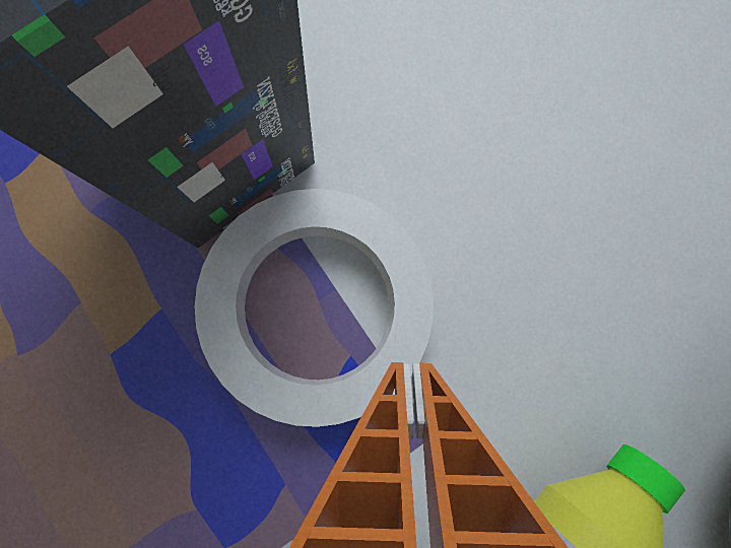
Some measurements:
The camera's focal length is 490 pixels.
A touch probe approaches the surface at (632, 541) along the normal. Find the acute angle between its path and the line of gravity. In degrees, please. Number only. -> 34
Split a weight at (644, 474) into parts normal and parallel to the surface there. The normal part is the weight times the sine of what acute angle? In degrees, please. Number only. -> 53
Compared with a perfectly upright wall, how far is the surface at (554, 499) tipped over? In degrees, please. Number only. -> 8
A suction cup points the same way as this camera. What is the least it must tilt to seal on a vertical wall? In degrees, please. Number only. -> 83
